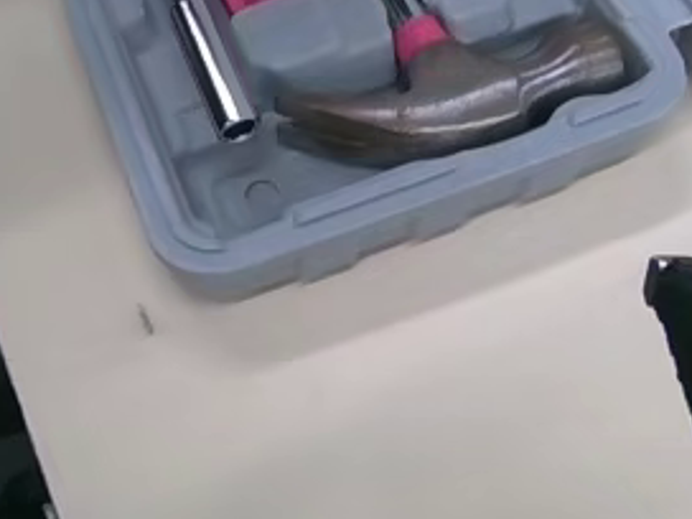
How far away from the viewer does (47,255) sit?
0.221 metres

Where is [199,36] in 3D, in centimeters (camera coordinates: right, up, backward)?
(-3.3, 5.0, -22.4)

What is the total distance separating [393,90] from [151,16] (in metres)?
0.062

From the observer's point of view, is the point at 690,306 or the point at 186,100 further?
the point at 186,100

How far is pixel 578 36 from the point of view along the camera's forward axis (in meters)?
0.226

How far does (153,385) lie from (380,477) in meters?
0.050

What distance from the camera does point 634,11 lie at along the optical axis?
226 mm

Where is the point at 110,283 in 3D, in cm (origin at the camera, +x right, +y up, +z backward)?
(-5.2, -0.6, -21.8)

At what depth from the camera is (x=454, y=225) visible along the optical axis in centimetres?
22.1

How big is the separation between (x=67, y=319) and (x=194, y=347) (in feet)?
0.096

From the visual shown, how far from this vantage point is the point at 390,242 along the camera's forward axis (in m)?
0.218

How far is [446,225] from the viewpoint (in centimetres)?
22.0

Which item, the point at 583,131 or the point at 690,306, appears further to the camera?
the point at 583,131

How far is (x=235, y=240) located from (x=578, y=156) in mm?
74

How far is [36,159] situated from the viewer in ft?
0.762

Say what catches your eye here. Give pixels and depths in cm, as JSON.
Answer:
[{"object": "open tool case", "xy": [263, 245], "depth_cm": 20.1}]

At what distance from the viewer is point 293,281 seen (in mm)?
217
